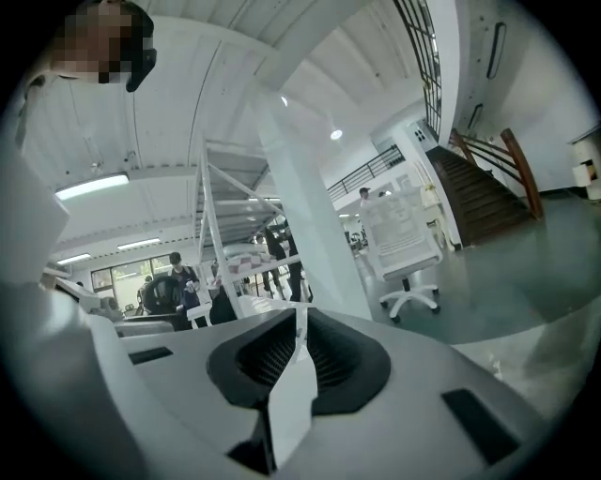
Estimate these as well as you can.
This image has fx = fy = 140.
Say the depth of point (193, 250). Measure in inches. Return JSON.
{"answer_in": 169.6}
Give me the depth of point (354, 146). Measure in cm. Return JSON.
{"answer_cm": 505.2}
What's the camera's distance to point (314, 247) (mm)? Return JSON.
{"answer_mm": 783}
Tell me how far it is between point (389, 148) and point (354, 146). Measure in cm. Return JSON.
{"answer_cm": 139.8}
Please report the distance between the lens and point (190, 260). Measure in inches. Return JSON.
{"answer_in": 163.5}
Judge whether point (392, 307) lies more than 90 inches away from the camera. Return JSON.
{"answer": false}
